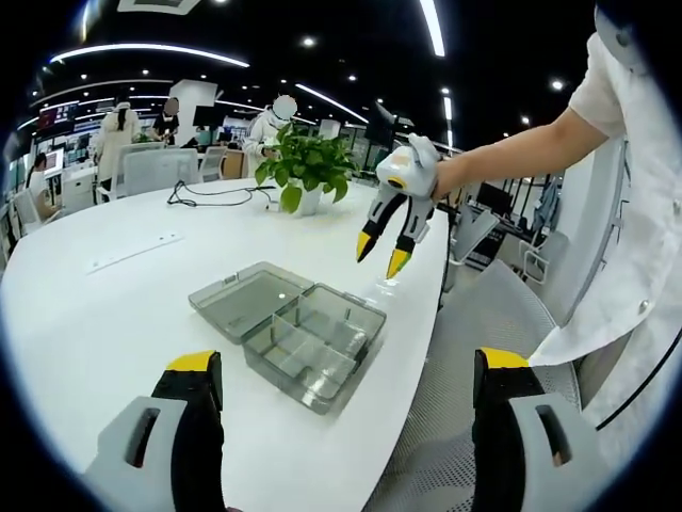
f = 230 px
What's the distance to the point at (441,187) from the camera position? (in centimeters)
Somewhere near 30.7 cm.
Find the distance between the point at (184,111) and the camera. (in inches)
It's about 130.1 in away.
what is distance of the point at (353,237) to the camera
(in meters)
Approximately 0.677 m.
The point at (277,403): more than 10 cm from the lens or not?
Yes
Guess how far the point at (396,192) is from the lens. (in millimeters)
324 mm or so.
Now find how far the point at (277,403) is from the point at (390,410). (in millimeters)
Just about 125 mm.
